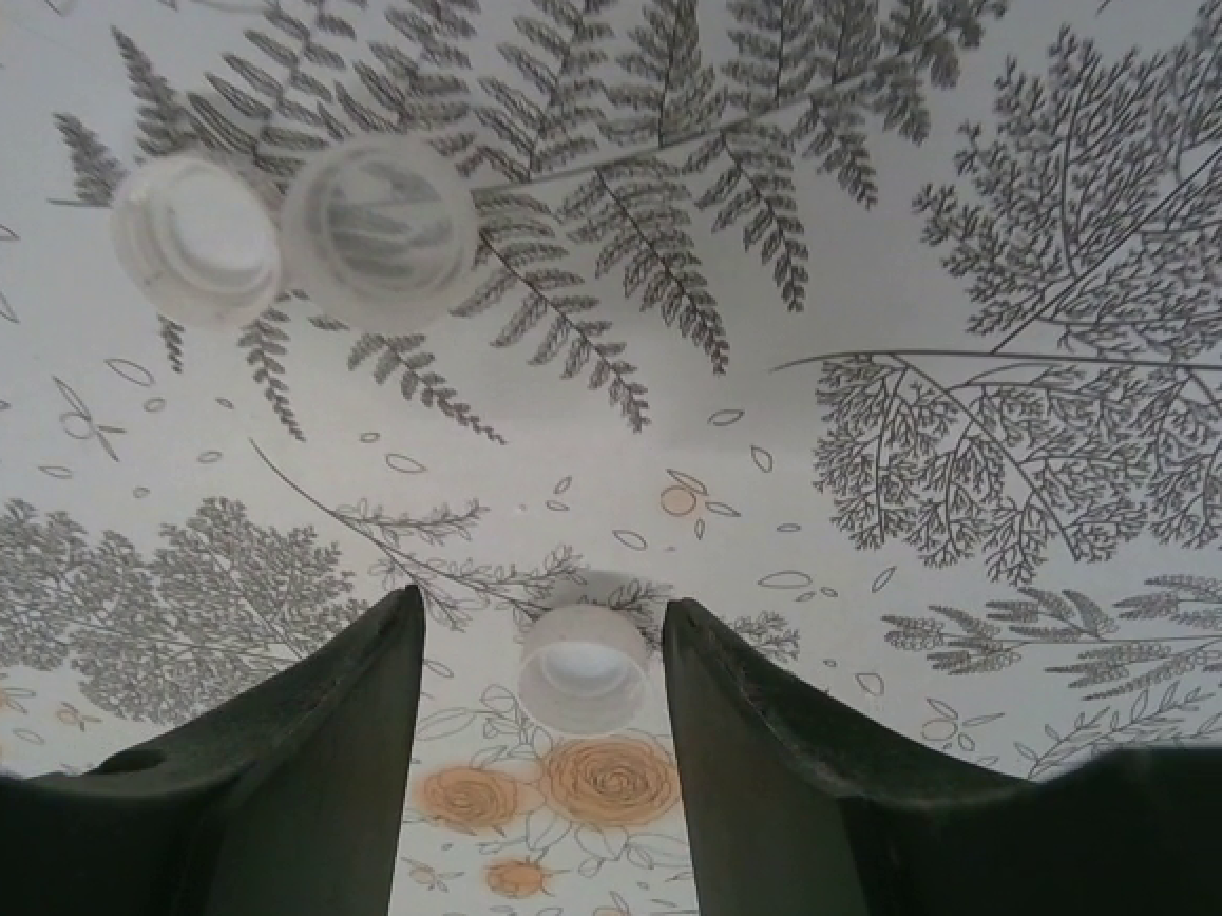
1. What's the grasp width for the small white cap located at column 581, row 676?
29mm.
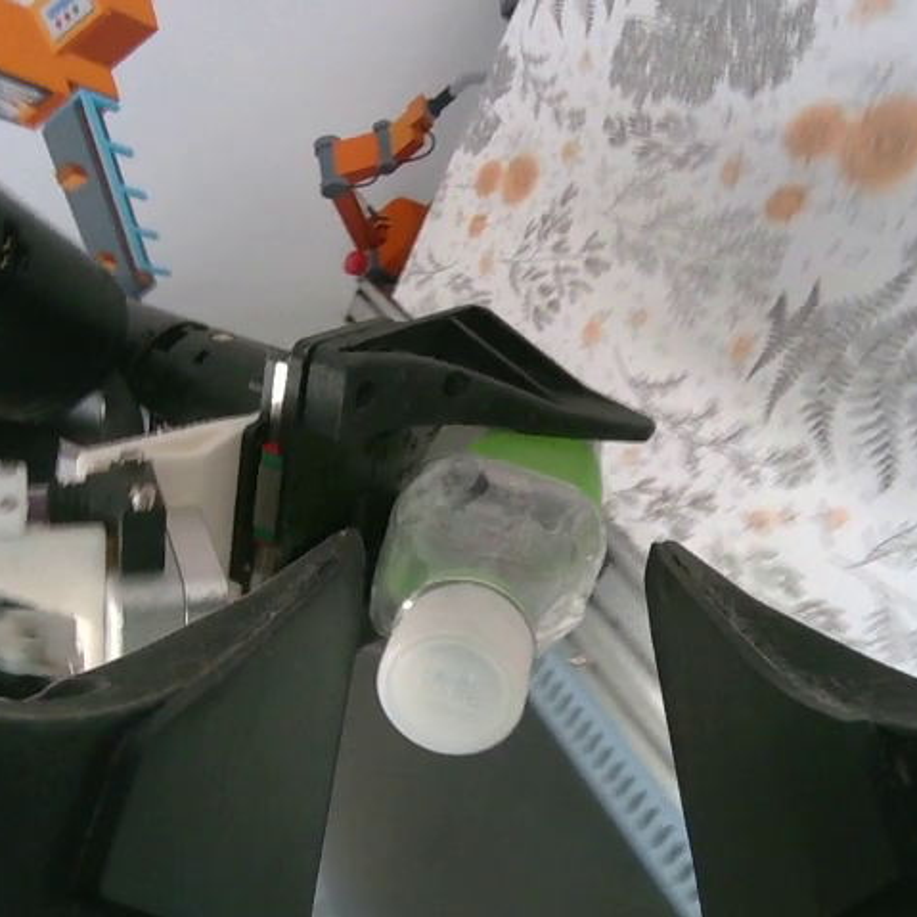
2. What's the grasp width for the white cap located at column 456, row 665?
27mm.
